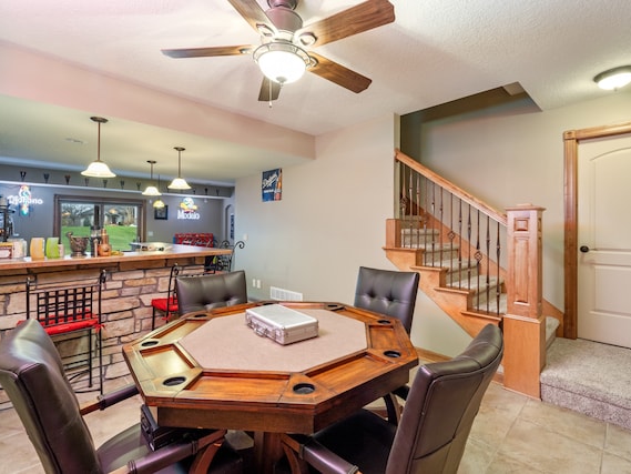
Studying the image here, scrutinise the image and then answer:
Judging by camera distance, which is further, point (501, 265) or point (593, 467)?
point (501, 265)

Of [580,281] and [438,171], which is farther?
[438,171]

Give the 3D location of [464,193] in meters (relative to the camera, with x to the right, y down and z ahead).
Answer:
(1.35, -0.39, 2.92)

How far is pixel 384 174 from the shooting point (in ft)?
12.0

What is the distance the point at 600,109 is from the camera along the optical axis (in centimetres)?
301

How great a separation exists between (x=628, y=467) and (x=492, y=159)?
293 centimetres

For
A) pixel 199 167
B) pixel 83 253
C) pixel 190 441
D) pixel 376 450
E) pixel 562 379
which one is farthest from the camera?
pixel 199 167

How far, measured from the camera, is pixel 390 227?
3531mm

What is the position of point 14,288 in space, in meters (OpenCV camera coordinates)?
(-2.30, 0.39, 2.51)

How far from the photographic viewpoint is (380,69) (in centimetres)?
260

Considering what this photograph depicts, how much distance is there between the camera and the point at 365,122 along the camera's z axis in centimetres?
383

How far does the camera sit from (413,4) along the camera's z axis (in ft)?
6.04

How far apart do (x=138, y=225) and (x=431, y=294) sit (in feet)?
27.8

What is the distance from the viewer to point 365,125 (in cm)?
384

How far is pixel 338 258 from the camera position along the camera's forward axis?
4.14 m

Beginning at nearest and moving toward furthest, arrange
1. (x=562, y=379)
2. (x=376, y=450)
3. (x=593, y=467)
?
(x=376, y=450) < (x=593, y=467) < (x=562, y=379)

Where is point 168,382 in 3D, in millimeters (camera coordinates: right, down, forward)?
(-499, 491, 1103)

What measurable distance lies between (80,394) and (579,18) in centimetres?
427

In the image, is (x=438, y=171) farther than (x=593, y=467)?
Yes

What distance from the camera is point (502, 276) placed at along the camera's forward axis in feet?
12.0

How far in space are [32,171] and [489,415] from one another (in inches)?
335

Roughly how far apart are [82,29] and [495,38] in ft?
8.85

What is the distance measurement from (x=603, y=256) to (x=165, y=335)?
3.75 meters
